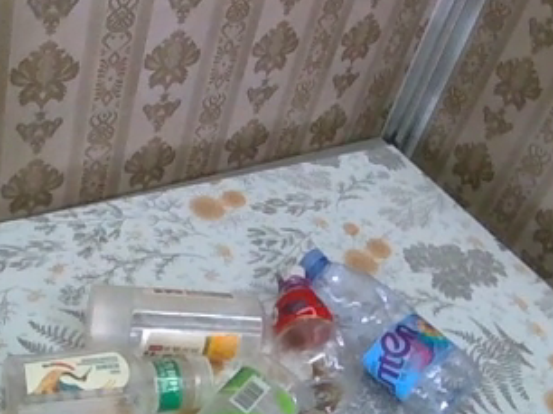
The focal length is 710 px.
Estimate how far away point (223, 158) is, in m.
0.88
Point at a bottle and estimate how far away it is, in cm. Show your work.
Location: (403, 349)
Opposite edges: (306, 253), (458, 405)
Size in the image = √((458 − 306)² + (405 − 253)²) = 215 px
Actual size ≈ 19.3 cm
Distance from the camera = focal length × actual size ÷ size in the image = 710 × 19.3 ÷ 215 = 63.7 cm
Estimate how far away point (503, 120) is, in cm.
92.3
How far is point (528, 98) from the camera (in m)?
0.89
